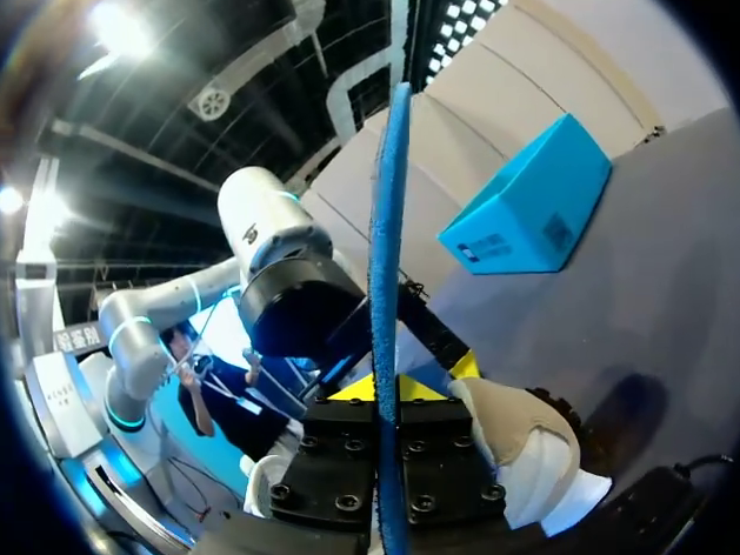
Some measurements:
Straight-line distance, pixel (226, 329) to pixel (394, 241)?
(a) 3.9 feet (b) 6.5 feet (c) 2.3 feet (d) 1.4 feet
(b) 6.5 feet

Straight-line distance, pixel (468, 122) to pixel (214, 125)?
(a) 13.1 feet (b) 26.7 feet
(a) 13.1 feet

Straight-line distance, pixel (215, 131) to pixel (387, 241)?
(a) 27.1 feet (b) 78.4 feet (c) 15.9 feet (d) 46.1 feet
(c) 15.9 feet

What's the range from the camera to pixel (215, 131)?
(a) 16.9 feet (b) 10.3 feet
(b) 10.3 feet

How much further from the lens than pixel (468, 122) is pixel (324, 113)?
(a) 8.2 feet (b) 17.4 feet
(a) 8.2 feet

